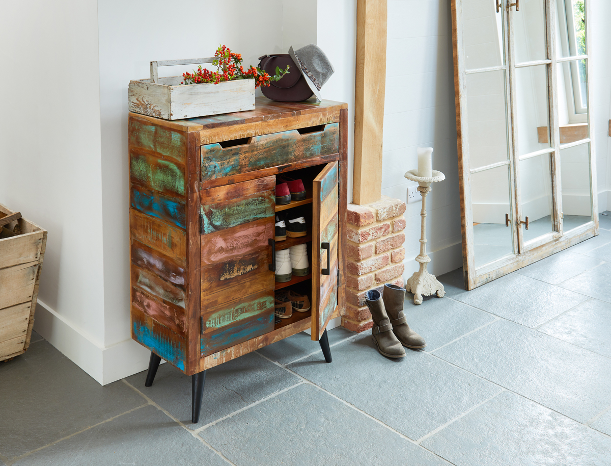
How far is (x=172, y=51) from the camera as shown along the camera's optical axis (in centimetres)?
206

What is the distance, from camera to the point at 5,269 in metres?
2.17

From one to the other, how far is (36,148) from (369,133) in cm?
142

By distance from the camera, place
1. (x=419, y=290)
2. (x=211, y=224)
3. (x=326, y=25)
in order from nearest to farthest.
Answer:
(x=211, y=224), (x=326, y=25), (x=419, y=290)

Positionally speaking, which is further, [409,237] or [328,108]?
[409,237]

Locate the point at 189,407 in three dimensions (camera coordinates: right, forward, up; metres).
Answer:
(-0.42, 2.04, -0.63)

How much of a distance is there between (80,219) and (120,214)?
0.21 m

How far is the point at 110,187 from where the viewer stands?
202 cm

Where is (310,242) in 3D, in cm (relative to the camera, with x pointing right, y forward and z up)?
(2, 223, -4)

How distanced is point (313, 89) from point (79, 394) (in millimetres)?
1421

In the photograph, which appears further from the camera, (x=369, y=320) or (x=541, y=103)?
(x=541, y=103)

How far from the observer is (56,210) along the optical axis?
7.59ft

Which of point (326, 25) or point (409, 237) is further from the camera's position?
point (409, 237)

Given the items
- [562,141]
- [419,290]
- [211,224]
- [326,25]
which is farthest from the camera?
[562,141]

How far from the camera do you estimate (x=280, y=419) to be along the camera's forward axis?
1976 mm

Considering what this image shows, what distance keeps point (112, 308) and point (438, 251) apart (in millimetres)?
1849

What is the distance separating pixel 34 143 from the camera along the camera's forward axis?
2363mm

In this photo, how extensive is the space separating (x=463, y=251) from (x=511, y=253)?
45 cm

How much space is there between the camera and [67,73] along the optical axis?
205cm

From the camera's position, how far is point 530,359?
238cm

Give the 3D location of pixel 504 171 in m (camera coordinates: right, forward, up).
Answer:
(1.13, 3.20, 0.35)

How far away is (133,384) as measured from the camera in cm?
218

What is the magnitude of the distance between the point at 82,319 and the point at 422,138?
188 centimetres
